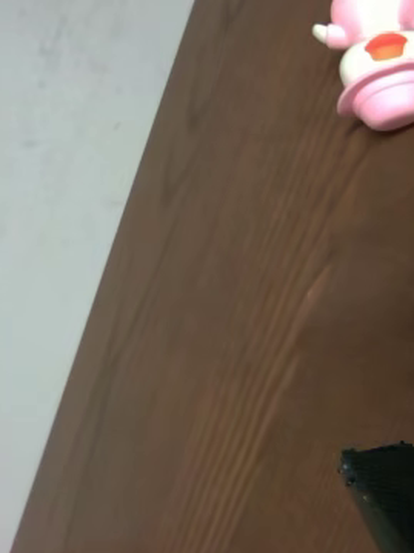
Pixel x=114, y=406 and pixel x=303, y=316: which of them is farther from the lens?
Pixel x=114, y=406.
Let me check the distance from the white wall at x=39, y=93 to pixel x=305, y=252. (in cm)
36.2 cm.
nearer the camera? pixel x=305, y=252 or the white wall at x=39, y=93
Pixel x=305, y=252.
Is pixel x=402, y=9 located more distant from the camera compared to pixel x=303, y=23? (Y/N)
N.
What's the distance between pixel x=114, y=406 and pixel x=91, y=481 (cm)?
8.1 cm.
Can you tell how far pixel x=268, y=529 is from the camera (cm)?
33.0 cm.
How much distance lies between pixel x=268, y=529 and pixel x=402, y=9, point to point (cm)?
32.3 cm.
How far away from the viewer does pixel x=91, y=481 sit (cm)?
53.7 cm.
